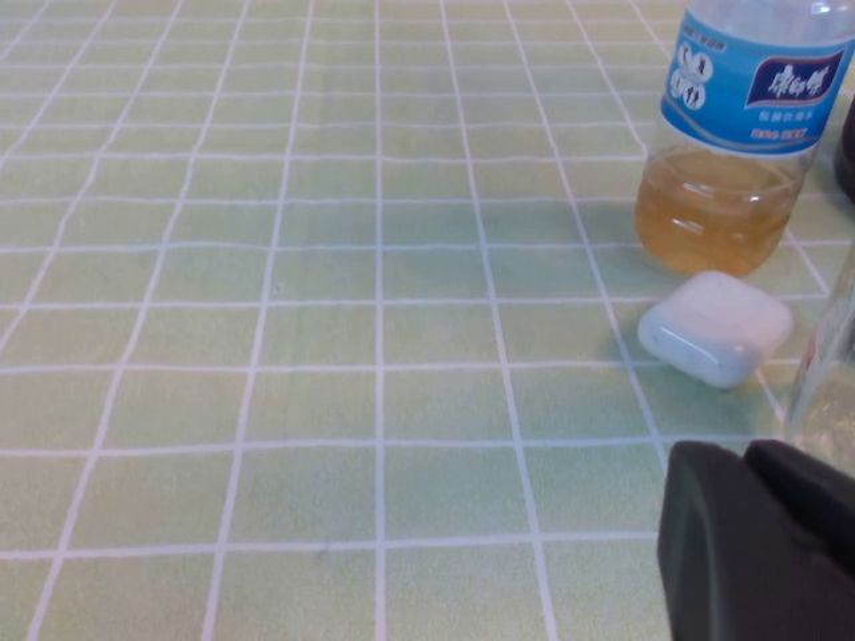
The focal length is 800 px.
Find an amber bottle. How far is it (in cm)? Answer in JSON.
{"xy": [728, 148], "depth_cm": 31.1}
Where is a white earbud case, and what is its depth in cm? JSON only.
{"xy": [718, 329], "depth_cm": 29.9}
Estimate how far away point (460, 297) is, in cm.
34.2
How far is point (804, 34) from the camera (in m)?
0.280
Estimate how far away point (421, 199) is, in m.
0.399
